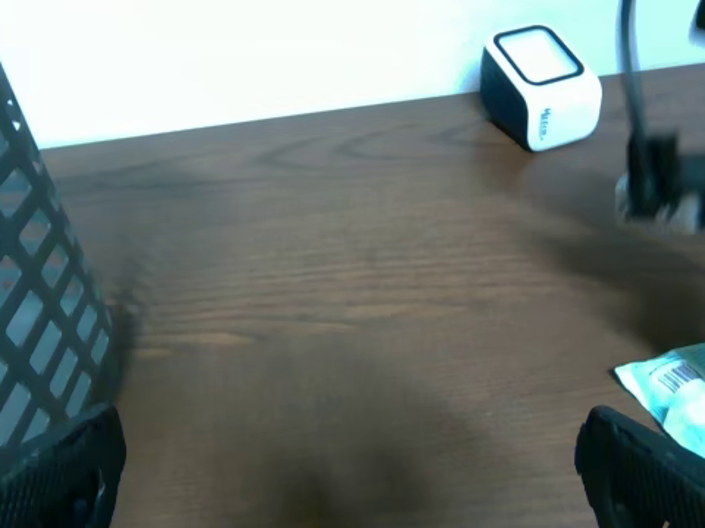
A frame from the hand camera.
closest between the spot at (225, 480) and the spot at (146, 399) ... spot at (225, 480)
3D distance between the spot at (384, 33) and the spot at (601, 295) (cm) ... 37.0
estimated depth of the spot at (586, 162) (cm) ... 47.4
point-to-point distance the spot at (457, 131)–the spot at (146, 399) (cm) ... 41.1
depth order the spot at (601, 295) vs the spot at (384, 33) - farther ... spot at (384, 33)
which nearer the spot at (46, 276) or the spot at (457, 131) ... spot at (46, 276)
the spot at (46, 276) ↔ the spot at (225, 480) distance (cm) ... 15.0
